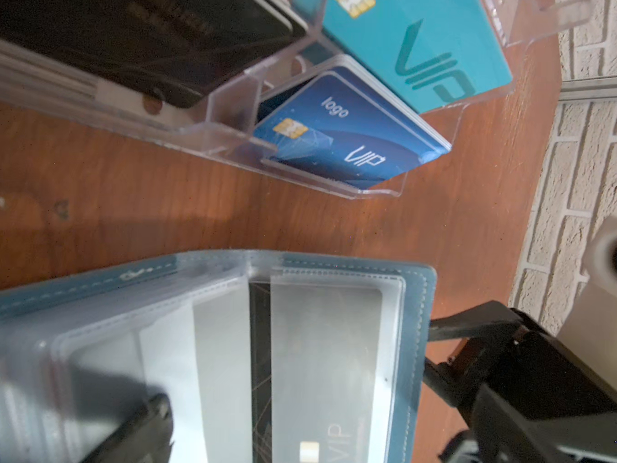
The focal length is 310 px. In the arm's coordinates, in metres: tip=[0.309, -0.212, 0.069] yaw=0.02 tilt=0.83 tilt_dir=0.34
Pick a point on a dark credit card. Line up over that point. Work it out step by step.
Dark credit card: at (321, 373)
Where the gripper would land: (250, 356)
Error right in the image: about 0.018 m
Error up in the image: about -0.007 m
Image right, in the arm's axes = (cos(yaw), sin(yaw)) = (cos(0.02), sin(0.02)) = (1.000, 0.020)
Image up, in the arm's axes = (-sin(yaw), cos(yaw)) = (-0.020, 1.000)
Move = error right * image right + error up * image up = 0.018 * (1.000, 0.020) + (-0.007) * (-0.020, 1.000) = (0.018, -0.007) m
Target = tip + move = (0.309, -0.212) + (0.018, -0.007) = (0.327, -0.219) m
Distance to move = sqrt(0.018^2 + (-0.007)^2) = 0.019 m
Lined up before moving (within 0.02 m)? 0.019 < 0.02, so yes
